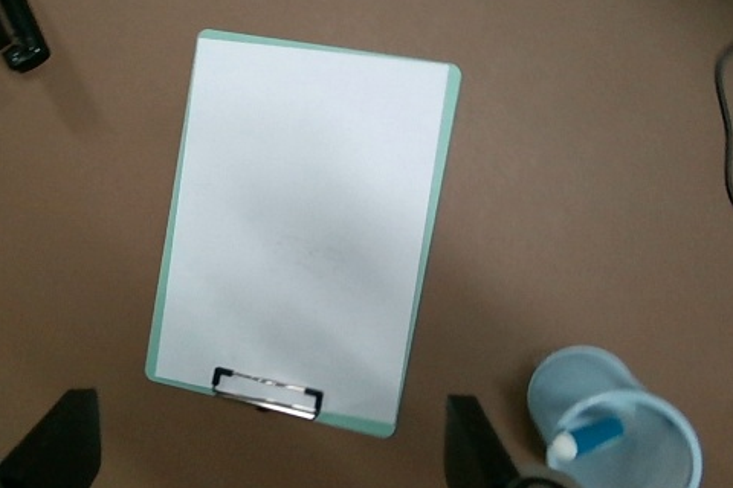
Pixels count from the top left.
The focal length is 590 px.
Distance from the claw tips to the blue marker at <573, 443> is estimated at 27 centimeters.
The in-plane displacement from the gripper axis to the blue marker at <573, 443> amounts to 17 centimeters right and 12 centimeters down.
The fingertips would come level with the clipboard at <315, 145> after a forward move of 33 centimeters.
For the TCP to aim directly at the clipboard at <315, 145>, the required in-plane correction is 1 centimeter right and 6 centimeters up.
